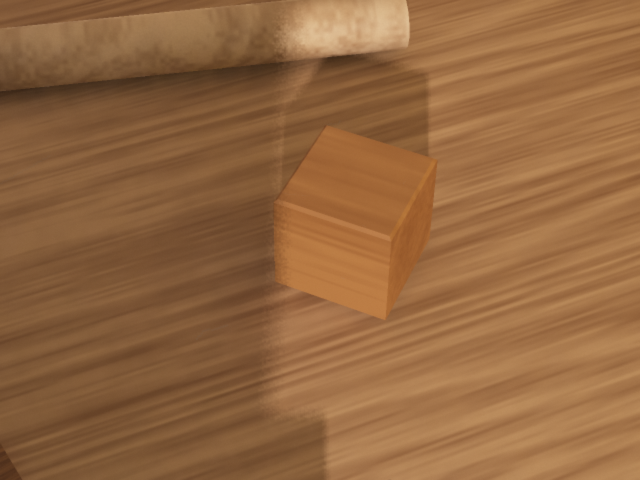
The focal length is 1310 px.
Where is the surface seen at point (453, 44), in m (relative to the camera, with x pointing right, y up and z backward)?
(0.057, 0.084, -0.559)

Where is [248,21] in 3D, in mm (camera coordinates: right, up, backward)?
(-29, 88, -529)

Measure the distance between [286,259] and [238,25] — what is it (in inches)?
4.78

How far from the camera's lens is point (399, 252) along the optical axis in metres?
0.44

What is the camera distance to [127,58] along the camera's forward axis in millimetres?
525

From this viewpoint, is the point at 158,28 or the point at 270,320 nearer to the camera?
the point at 270,320

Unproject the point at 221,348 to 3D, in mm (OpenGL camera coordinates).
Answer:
(-34, -37, -446)

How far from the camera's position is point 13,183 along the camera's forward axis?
49.9 cm

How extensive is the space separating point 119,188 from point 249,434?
12.4 centimetres

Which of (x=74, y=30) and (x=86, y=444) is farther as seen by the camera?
(x=74, y=30)

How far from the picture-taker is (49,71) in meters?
0.52

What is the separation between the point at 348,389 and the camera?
17.12 inches

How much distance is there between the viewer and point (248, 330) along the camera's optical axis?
0.45m

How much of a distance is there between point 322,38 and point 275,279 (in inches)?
4.73

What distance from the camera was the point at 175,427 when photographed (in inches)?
16.69

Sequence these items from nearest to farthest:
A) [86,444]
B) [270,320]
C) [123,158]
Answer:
[86,444] → [270,320] → [123,158]

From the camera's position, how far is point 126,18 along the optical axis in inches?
20.80

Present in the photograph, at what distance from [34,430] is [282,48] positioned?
194 mm

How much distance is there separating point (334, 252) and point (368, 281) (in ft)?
0.05

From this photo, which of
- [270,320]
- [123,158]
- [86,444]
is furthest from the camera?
[123,158]

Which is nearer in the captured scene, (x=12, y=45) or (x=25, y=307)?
(x=25, y=307)

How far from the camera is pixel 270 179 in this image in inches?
19.77
